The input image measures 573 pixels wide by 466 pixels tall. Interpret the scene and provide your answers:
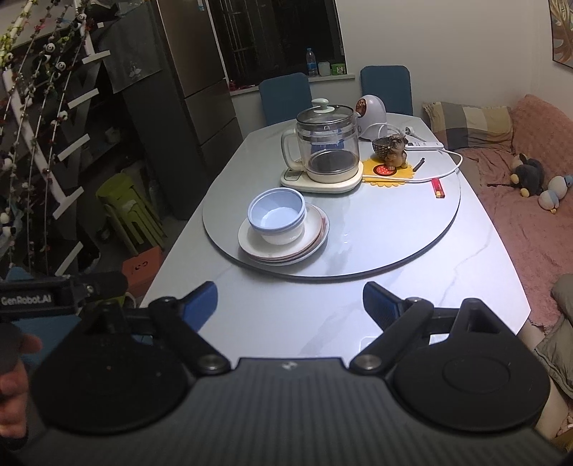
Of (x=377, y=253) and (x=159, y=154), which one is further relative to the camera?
(x=159, y=154)

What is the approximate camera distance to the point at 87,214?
1.872 m

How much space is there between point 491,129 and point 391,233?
1622 millimetres

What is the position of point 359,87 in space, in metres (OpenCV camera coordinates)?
(0.504, -0.964, 1.718)

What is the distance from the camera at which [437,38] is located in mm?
1324

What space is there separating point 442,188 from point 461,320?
2.238 feet

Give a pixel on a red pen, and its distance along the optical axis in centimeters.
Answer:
(438, 187), 64.0 centimeters

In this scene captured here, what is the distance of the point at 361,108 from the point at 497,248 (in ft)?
2.116

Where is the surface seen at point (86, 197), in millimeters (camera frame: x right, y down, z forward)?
(-1825, -198, 1860)

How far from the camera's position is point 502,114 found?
4.496 feet

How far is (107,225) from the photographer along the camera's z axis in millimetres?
1973

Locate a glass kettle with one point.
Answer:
(327,143)

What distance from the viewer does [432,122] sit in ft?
5.220

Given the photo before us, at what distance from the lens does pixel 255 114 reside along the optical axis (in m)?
1.980

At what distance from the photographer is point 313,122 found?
60.1cm

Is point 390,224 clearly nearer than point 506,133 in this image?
Yes

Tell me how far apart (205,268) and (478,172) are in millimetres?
1527

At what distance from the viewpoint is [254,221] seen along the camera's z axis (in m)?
0.543

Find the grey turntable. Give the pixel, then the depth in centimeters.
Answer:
(394,244), 52.9 centimeters

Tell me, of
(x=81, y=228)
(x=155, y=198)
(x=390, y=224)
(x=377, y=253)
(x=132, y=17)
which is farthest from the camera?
(x=155, y=198)

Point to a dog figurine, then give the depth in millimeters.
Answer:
(394, 152), 706 millimeters
